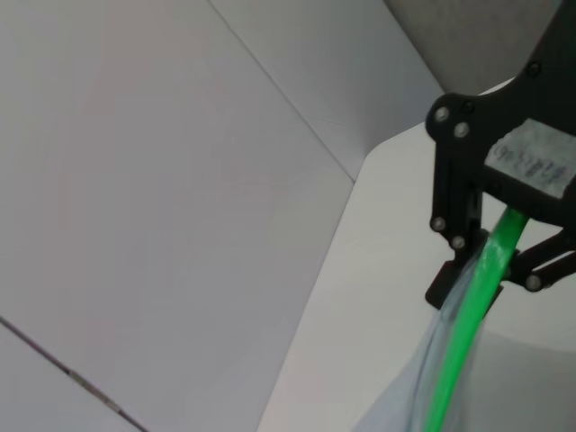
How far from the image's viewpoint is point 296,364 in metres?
0.487

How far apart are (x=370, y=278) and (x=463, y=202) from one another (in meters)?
0.323

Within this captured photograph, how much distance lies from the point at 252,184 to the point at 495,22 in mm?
508

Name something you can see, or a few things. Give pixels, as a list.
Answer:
- zipper (458, 351)

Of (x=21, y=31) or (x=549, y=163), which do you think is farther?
(x=21, y=31)

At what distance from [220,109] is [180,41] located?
7.3 cm

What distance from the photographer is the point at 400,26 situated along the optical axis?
0.901 meters

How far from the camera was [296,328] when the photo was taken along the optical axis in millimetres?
535

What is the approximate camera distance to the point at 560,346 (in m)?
0.296

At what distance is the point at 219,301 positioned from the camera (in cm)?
47.5

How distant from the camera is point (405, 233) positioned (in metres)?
0.506

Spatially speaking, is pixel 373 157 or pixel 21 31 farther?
pixel 373 157

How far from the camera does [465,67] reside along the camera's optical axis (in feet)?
2.872

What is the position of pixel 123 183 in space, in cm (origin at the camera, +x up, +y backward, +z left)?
(2.8, -43.9, 12.6)

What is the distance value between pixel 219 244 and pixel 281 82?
8.98 inches

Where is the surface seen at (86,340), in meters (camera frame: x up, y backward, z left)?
(-0.084, -0.380, 0.134)

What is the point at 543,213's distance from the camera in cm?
16.2
